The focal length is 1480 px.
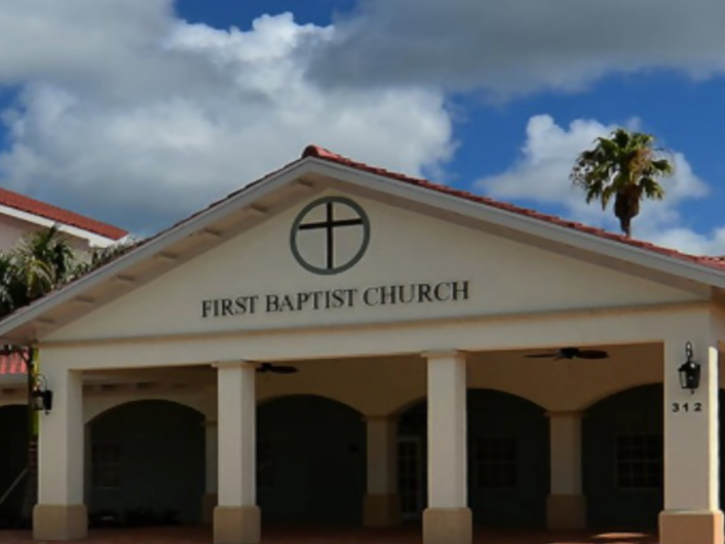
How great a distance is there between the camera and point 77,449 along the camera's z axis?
23.2 meters

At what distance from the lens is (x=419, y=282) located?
20297 mm

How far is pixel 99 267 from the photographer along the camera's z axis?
2192 centimetres

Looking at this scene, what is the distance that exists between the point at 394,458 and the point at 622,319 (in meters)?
7.95

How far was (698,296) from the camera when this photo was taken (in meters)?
18.4

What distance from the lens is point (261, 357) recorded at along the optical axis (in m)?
21.4

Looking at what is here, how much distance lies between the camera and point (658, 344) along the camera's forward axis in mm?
22312

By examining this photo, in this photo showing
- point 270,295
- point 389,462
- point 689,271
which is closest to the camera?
point 689,271

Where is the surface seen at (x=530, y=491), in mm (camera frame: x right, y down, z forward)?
(2997, 3909, 26281)

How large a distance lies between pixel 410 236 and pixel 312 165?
1.68m

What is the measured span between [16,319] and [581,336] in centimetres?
870

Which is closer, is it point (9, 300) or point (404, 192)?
point (404, 192)

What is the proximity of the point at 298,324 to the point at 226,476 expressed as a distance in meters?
2.51

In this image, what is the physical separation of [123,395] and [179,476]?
246 centimetres

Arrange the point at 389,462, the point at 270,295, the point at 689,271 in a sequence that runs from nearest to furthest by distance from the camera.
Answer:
the point at 689,271
the point at 270,295
the point at 389,462

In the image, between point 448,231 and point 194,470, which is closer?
point 448,231

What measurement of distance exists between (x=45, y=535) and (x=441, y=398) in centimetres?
703

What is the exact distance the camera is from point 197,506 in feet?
95.0

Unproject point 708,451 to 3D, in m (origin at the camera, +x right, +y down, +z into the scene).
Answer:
(4.26, 2.21, 18.19)

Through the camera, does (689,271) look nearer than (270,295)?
Yes

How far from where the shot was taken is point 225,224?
21562 mm

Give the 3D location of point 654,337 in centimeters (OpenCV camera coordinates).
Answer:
(369, 83, 1867)

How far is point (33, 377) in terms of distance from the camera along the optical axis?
83.6 feet
